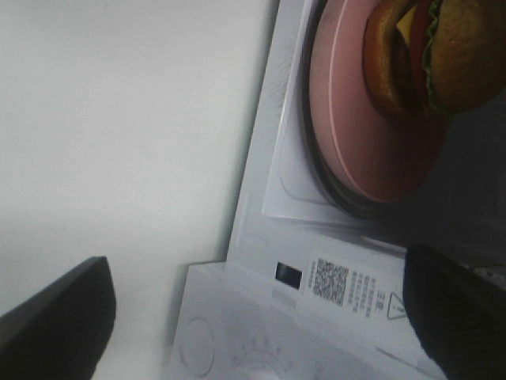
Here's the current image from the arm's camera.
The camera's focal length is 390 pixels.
Prompt: When the burger is dragged toward the photo's centre, which side of it leads, right or left?
Options: right | left
Response: left

Prompt: To get closer to the burger, which way should the gripper slide sideways in the camera's view, right or left?
Options: left | right
Response: right

Prompt: In normalised coordinates running from -1 at the left edge to +1 at the right edge, is the pink plate at x=380, y=154's horizontal coordinate negative or positive?
Options: positive | negative
Response: positive

Prompt: To retreat from the pink plate at x=380, y=154, should a gripper at the image's centre head right or left in the picture?
Options: right | left
Response: left

